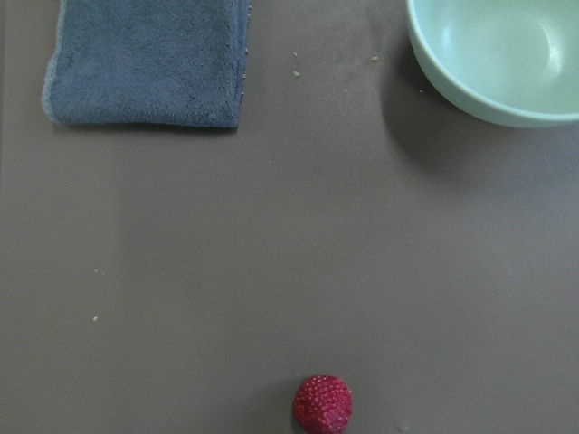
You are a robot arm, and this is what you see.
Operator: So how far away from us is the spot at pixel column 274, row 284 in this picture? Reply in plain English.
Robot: I'd say 249 mm.
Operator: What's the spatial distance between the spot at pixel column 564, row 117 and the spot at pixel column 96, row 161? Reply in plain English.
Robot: approx 263 mm
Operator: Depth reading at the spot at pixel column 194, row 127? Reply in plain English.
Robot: About 267 mm.
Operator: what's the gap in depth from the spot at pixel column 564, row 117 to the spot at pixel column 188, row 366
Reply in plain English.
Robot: The spot at pixel column 188, row 366 is 55 mm farther back.
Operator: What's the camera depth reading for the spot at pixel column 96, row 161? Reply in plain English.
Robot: The camera is 269 mm from the spot at pixel column 96, row 161.
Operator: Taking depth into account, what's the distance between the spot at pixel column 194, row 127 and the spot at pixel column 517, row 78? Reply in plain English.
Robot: Approximately 199 mm.
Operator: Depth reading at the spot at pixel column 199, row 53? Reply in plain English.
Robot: Roughly 263 mm.
